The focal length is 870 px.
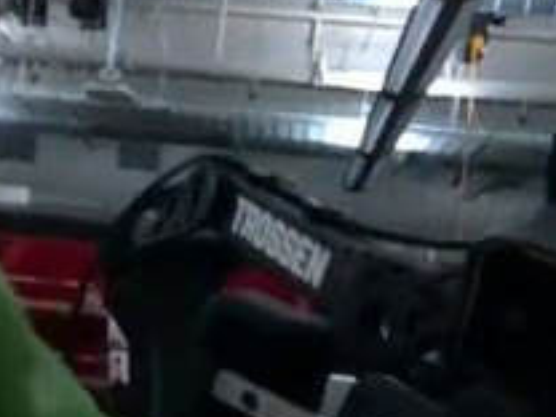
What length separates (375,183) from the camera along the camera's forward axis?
178.46 inches

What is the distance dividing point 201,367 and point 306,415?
0.038 metres

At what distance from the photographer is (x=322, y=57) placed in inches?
163.45

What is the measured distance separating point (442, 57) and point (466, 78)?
109.1 centimetres

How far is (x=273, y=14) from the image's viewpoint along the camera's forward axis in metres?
4.150

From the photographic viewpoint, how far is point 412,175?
4.522 meters

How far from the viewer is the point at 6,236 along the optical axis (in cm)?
354.8

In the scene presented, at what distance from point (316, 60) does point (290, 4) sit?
278 millimetres

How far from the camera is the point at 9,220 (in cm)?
357.1

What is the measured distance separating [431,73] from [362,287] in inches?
114.95

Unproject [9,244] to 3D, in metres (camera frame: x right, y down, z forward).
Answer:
(-1.124, 0.148, 3.540)

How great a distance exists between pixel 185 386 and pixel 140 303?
0.892ft

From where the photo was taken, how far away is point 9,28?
4225mm

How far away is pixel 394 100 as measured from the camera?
3.483 metres

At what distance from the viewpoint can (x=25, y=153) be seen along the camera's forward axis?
4.628 m

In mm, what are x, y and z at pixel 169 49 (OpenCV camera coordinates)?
(-516, -733, 4142)

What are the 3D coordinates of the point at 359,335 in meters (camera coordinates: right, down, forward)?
(0.033, 0.053, 0.363)
